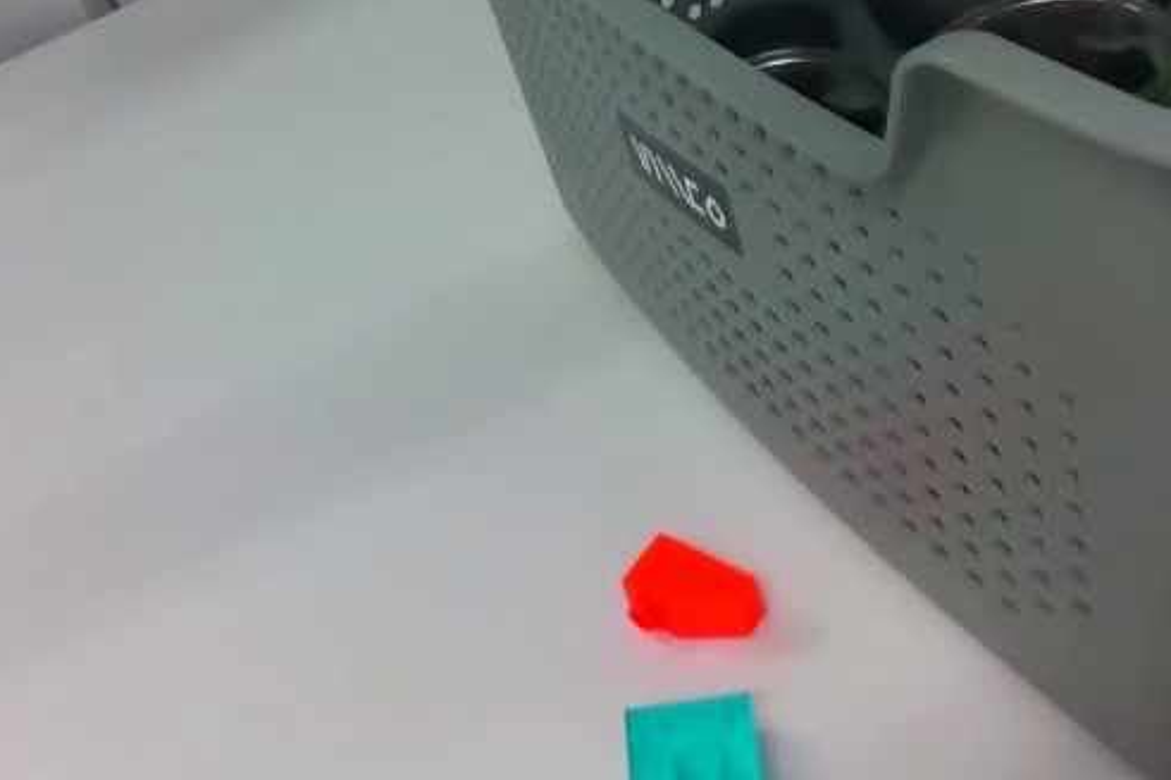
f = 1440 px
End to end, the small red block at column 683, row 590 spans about 0.034 m.
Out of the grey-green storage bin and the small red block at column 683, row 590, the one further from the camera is the small red block.
